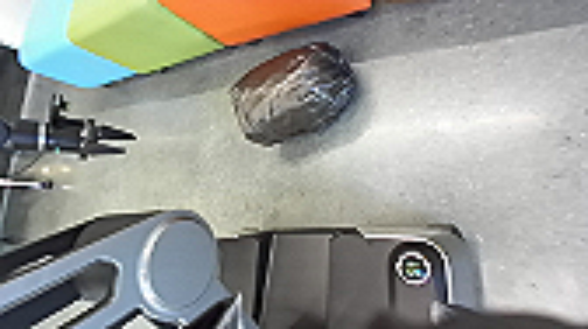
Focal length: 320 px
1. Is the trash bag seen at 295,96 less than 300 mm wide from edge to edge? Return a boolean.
True
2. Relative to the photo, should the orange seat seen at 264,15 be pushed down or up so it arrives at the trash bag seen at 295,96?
Down.
